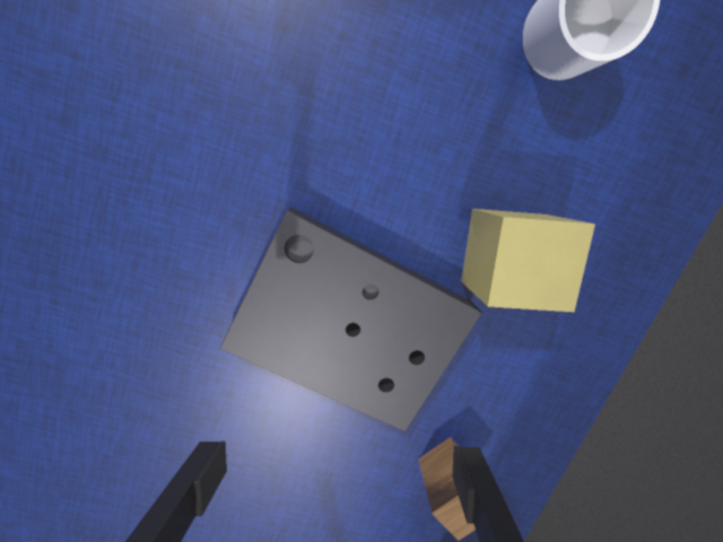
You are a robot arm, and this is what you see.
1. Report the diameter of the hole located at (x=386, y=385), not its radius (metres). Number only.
0.010
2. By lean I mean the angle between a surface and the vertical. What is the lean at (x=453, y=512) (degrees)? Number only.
90
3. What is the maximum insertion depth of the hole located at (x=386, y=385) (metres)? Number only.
0.011
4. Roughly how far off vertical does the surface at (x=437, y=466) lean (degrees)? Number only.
0
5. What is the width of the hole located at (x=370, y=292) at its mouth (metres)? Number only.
0.009
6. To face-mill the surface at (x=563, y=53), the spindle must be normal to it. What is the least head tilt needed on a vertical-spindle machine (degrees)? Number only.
90
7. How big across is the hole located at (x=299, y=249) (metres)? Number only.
0.016
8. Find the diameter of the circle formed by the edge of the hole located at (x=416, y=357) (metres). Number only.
0.010
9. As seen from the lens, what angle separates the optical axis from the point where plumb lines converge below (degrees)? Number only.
15
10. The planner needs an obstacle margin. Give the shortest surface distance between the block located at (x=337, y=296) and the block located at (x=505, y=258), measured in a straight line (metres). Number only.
0.008
